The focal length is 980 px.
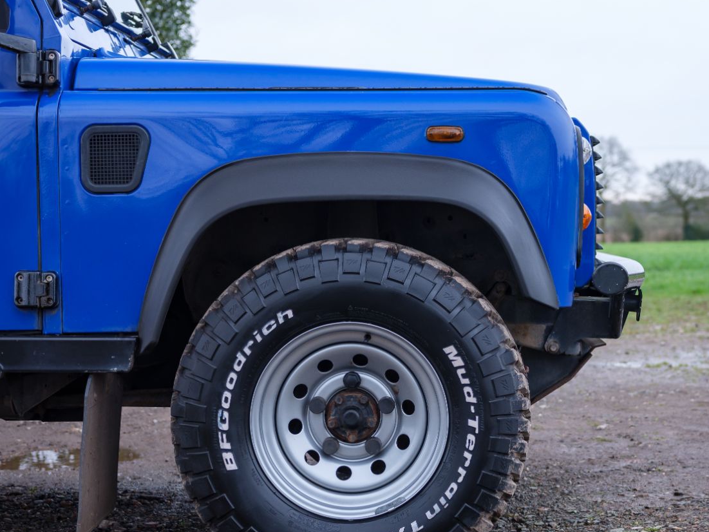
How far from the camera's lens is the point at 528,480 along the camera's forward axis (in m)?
5.10

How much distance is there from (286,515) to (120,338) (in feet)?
2.67

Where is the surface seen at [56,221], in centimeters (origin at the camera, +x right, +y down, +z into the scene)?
(-99, -15, 331)

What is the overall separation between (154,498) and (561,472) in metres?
2.12

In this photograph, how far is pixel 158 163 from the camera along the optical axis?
130 inches

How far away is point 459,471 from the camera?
10.8ft

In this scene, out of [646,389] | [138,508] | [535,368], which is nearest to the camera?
[535,368]

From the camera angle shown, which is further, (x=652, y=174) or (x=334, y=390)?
(x=652, y=174)

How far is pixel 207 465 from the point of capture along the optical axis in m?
3.33

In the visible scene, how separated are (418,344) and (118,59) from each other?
147 centimetres

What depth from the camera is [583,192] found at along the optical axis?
12.0 ft

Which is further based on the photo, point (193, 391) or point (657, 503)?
point (657, 503)

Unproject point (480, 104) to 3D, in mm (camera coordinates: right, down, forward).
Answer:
(432, -554, 3332)

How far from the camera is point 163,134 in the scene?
3.31 metres

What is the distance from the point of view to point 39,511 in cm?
466

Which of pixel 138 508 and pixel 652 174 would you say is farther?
pixel 652 174

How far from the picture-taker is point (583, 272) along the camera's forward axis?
3.68 meters

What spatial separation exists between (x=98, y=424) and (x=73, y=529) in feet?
3.67

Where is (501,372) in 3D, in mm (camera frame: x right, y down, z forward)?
(491, 354, 3266)

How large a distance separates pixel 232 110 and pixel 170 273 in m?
0.58

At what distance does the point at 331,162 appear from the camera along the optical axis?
3.31 m

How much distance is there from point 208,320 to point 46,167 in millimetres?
736

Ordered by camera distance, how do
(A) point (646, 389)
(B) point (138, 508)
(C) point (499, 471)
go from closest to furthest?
(C) point (499, 471)
(B) point (138, 508)
(A) point (646, 389)
